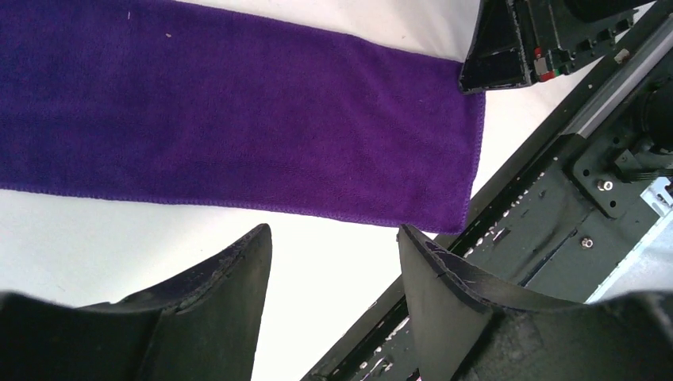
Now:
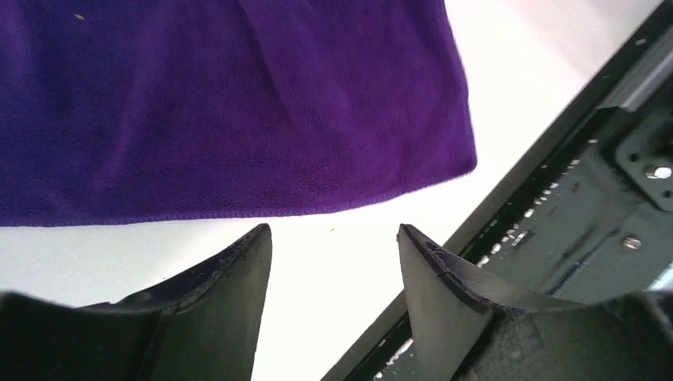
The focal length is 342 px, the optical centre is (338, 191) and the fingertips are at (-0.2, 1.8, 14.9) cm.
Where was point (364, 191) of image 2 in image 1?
[374, 210]
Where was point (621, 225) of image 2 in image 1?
[579, 227]
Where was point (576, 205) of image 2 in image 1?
[543, 209]
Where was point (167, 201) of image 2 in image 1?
[212, 188]
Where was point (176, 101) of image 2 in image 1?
[235, 109]
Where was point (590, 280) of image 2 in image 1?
[556, 273]
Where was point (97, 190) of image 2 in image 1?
[157, 172]
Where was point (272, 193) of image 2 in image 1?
[300, 194]
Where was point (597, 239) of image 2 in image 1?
[560, 238]
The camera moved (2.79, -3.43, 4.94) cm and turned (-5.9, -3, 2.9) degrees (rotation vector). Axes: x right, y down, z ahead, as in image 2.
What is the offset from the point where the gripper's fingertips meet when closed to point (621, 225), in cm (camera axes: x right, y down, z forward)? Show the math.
In image 1: (579, 227)
Lens distortion: small
Without the rotation = (579, 227) rotated by (5.9, 3, -2.9) degrees = (607, 179)
Shift in y = 179 - 225 = -46 px
Pixels from centre = 179 - 191 = -12 px
Depth = (focal length × move down - pixels from centre × move ahead) / shift = (342 × (-3.43) - (-12) × 4.94) / (-46) = (-1173.06 - (-59.28)) / (-46) = -1113.78 / (-46) = 24.2 cm
Right of the camera ≈ 20.3 cm
Down from the camera ≈ 2.4 cm
From the fingertips = (right, down, depth) - fingertips = (20.3, 2.4, 24.2) - (-0.2, 1.8, 14.9) = (20.5, 0.6, 9.3) cm
If I closed now, would that point be between the fingertips? no
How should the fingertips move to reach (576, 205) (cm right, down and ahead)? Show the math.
In image 1: (543, 209)
Lens distortion: small
Without the rotation = (543, 209) rotated by (5.9, 3, -2.9) degrees = (568, 163)
Shift in y = 163 - 205 = -42 px
Pixels from centre = 163 - 191 = -28 px
Depth = (focal length × move down - pixels from centre × move ahead) / shift = (342 × (-3.43) - (-28) × 4.94) / (-42) = (-1173.06 - (-138.32)) / (-42) = -1034.74 / (-42) = 24.6 cm
Right of the camera ≈ 17.4 cm
Down from the camera ≈ 1.0 cm
From the fingertips = (right, down, depth) - fingertips = (17.4, 1.0, 24.6) - (-0.2, 1.8, 14.9) = (17.6, -0.8, 9.7) cm
If I closed now, would that point be between the fingertips? no
